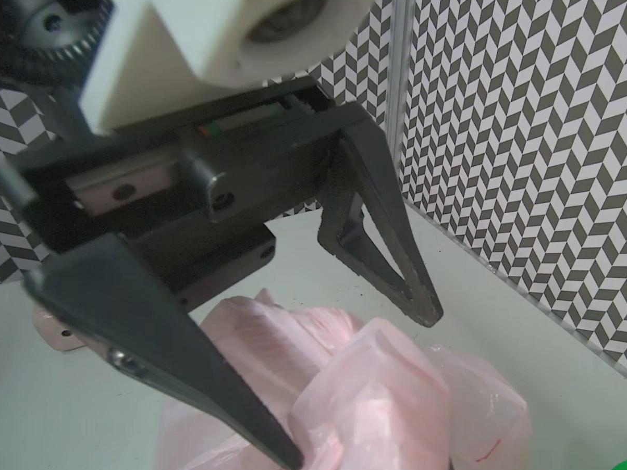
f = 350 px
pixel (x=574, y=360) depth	42cm
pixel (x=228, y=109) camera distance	13cm
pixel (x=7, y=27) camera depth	14cm
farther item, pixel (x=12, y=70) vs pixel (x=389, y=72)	pixel (x=389, y=72)
